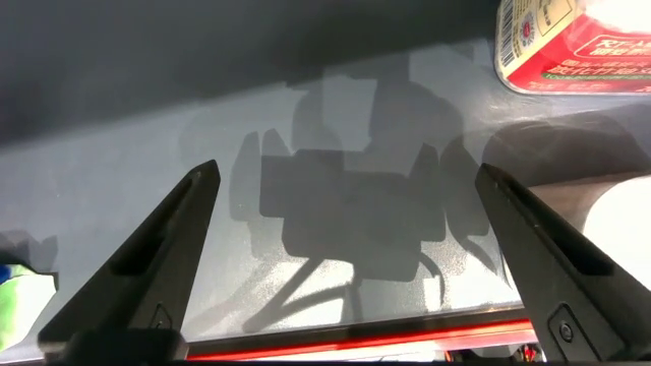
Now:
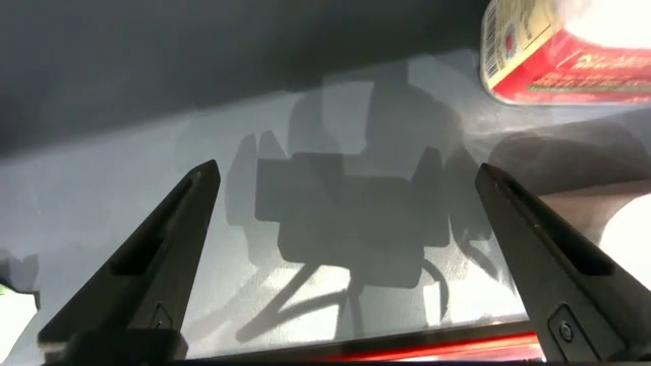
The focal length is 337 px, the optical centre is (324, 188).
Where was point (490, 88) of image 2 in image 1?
[505, 77]
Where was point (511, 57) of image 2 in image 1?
[528, 44]
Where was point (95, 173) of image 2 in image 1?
[112, 158]
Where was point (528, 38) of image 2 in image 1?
[547, 24]
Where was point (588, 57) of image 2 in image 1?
[607, 42]
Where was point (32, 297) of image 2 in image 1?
[51, 278]
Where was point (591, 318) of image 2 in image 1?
on the gripper
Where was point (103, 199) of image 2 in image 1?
[120, 184]
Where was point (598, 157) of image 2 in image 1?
[610, 146]
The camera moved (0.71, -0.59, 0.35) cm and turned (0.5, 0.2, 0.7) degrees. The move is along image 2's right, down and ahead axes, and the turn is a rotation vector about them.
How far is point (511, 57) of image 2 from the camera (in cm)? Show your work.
Same point in image 1: (528, 44)
Lens distortion: small
Corrected for the turn = (528, 44) rotated by (-0.5, -0.2, -0.7) degrees = (524, 45)
Disparity in x = 524 − 511 = 13 px
Pixels from centre = 524 − 324 = 200 px
Depth = (focal length × move right − pixels from centre × move ahead) / disparity = (337 × 0.71 − 200 × 0.35) / 13 = (239.27 − 70) / 13 = 169.27 / 13 = 13.0 cm
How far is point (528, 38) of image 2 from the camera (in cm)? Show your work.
Same point in image 1: (547, 24)
Lens distortion: small
Corrected for the turn = (547, 24) rotated by (-0.5, -0.2, -0.7) degrees = (542, 25)
Disparity in x = 542 − 528 = 14 px
Pixels from centre = 542 − 324 = 218 px
Depth = (focal length × move right − pixels from centre × move ahead) / disparity = (337 × 0.71 − 218 × 0.35) / 14 = (239.27 − 76.3) / 14 = 162.97 / 14 = 11.6 cm
